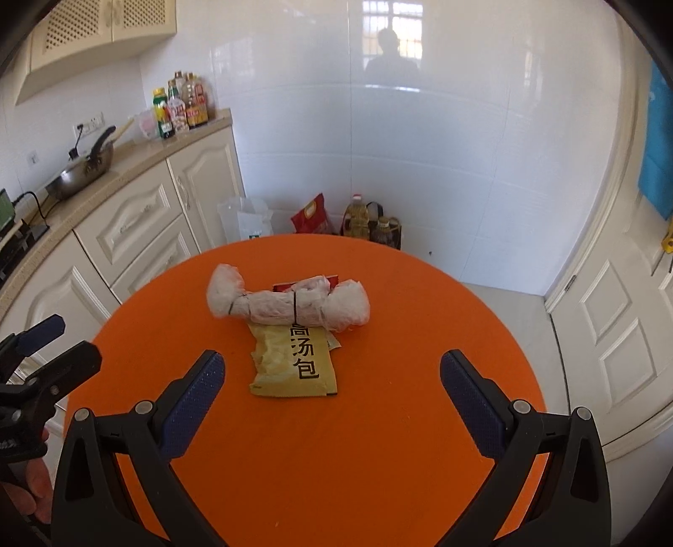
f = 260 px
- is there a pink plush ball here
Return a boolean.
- False
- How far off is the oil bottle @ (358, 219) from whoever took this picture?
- 102.8 cm
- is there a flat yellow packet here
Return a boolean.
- True
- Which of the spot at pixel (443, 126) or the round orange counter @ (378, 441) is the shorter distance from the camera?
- The round orange counter @ (378, 441)
